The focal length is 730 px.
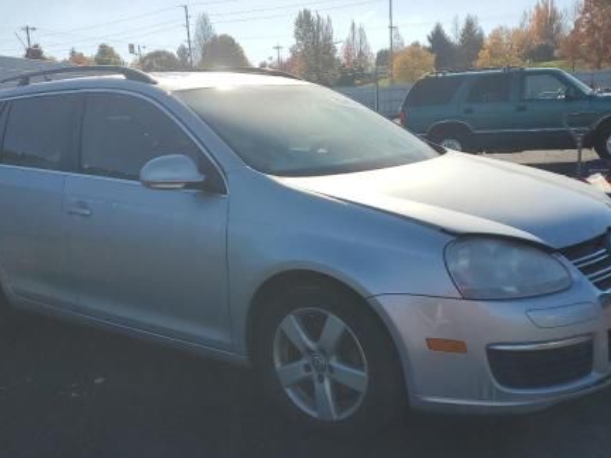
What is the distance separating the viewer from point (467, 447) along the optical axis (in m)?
3.21

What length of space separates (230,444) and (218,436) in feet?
0.39

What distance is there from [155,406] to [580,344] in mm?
2174

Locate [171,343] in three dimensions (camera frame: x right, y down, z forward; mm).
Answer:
(-718, 612, 3903)

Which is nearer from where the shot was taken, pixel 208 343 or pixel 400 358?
pixel 400 358

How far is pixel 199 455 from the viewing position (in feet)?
10.8

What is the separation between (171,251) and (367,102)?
47207 mm

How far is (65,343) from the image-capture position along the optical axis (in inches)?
198

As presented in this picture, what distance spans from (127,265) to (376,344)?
1.57m

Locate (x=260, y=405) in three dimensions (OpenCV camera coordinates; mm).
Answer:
(-237, 925, 3802)

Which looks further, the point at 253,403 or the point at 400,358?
the point at 253,403

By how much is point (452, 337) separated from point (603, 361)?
67 centimetres

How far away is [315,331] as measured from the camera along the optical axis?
331 cm

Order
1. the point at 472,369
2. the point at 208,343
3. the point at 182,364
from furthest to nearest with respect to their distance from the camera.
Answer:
1. the point at 182,364
2. the point at 208,343
3. the point at 472,369

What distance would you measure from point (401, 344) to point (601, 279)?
2.96ft

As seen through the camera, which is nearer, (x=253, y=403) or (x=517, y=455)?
(x=517, y=455)

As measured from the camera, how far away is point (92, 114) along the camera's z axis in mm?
4380

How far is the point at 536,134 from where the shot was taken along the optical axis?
14088 millimetres

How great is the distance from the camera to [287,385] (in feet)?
11.2

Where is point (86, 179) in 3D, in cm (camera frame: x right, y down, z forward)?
(-125, -28, 424)

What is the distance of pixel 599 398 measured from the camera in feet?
11.8

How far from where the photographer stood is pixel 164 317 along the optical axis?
12.7ft

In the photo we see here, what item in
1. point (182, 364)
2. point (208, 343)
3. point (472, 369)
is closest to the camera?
point (472, 369)
